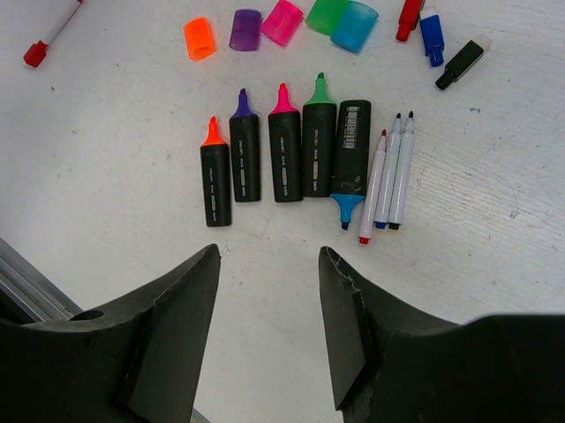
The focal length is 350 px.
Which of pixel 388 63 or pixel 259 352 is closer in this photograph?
pixel 388 63

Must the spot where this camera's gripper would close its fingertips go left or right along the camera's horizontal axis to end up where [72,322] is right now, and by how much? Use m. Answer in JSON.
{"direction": "left", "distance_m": 0.035}

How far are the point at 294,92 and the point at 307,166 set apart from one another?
2.72 inches

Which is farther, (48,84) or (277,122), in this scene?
(48,84)

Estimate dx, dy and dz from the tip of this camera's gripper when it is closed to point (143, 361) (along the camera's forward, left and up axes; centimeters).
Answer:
(-8.0, 2.2, -1.3)

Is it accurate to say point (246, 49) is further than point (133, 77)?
No

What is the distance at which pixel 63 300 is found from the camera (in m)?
0.404

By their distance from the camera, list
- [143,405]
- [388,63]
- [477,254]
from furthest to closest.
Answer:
[388,63] → [477,254] → [143,405]

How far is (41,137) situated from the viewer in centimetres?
41.9

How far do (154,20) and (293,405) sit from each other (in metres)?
0.395

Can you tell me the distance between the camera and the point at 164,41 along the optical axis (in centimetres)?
34.7

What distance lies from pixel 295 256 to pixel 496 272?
0.148 metres

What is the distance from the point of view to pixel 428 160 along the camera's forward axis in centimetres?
25.3

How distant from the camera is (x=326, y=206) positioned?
0.927 feet

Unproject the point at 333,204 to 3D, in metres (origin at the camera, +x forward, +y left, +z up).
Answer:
(0.280, -0.041, 0.010)

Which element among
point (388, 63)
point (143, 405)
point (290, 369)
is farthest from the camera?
point (290, 369)

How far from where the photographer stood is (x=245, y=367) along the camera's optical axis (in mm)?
310

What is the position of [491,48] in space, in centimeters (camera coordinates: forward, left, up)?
(23.9, -14.6, 11.7)

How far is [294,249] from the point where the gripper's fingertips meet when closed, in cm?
14.5

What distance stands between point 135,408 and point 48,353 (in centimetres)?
3.3

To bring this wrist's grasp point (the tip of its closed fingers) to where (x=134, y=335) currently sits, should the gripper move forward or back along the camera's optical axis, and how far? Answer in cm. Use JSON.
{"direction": "back", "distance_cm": 8.4}

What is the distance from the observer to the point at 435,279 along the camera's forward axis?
0.251 m

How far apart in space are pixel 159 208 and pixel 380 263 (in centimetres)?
22.0

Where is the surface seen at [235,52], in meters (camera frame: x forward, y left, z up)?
(0.316, 0.044, 0.151)

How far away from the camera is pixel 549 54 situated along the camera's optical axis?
22.5cm

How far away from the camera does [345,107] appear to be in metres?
0.265

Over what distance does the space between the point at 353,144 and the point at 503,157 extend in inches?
4.03
